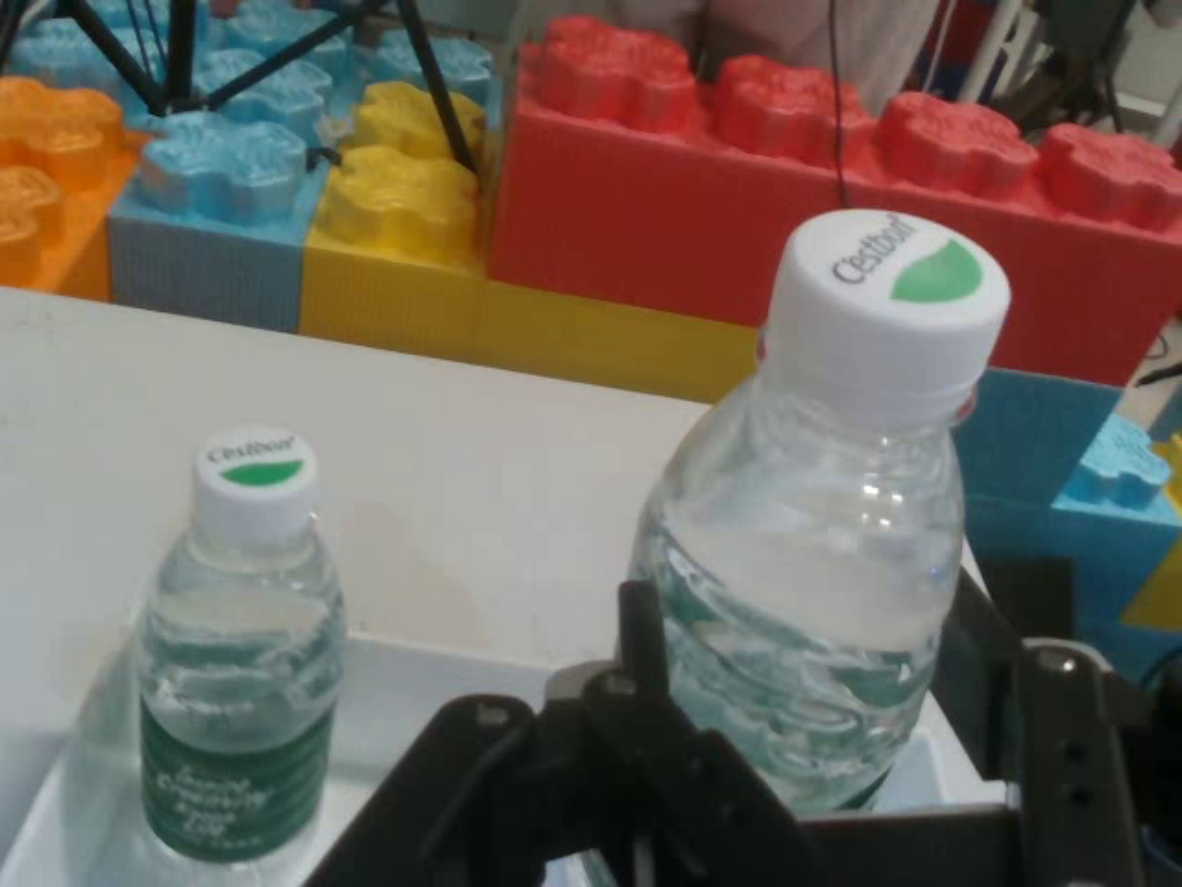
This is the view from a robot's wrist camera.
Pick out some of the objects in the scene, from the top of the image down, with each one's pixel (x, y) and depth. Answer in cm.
blue toy block: [54, 52]; 98.9 cm
blue toy block: [466, 67]; 117.6 cm
black tripod: [176, 93]; 98.2 cm
blue toy block: [294, 97]; 103.4 cm
yellow toy block: [399, 115]; 105.5 cm
yellow toy block: [67, 156]; 88.5 cm
red toy block: [615, 187]; 89.4 cm
blue toy block: [217, 215]; 92.2 cm
yellow toy block: [519, 328]; 97.1 cm
blue toy block: [1025, 435]; 107.3 cm
blue toy block: [1120, 473]; 115.8 cm
blue toy block: [1114, 555]; 119.3 cm
blue toy block: [1133, 651]; 129.2 cm
white tray: [85, 826]; 37.5 cm

